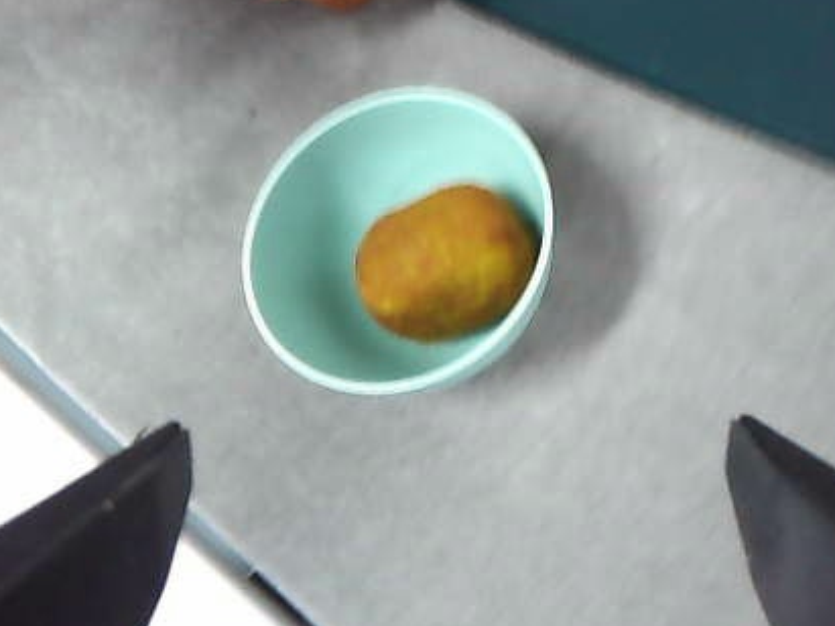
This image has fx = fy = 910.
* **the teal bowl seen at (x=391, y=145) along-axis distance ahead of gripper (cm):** 25.9
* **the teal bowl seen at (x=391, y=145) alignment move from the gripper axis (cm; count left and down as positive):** +2.8, +3.2
